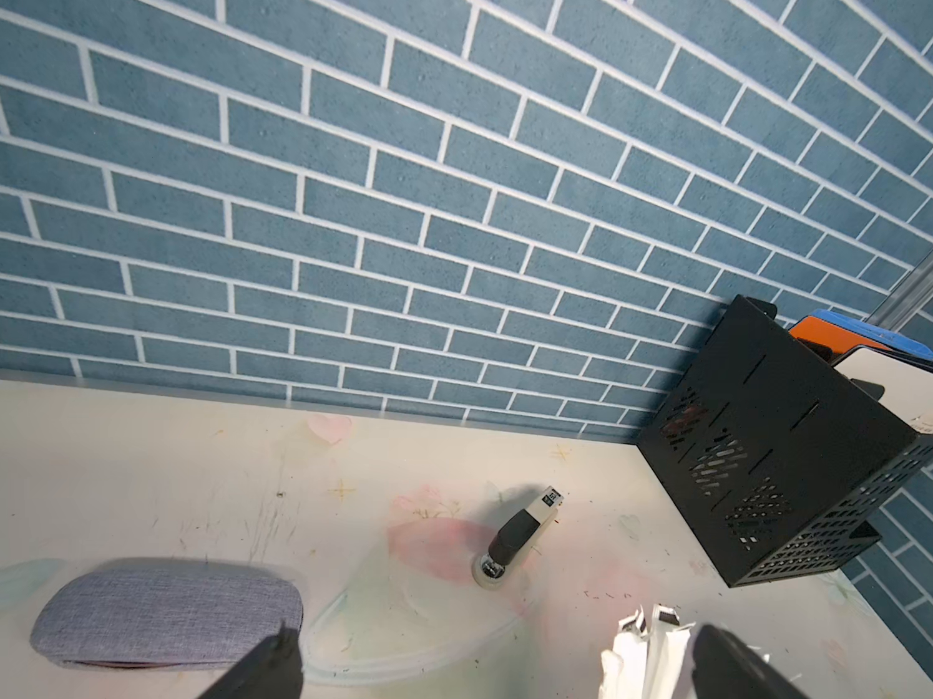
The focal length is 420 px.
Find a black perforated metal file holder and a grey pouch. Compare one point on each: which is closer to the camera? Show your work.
Black perforated metal file holder: at (777, 453), depth ≈ 49.8 cm
Grey pouch: at (140, 614), depth ≈ 29.7 cm
Compare the depths: 29.7 < 49.8
Answer: grey pouch
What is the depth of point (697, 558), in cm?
58.6
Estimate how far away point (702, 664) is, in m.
0.087
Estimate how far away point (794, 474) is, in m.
0.479
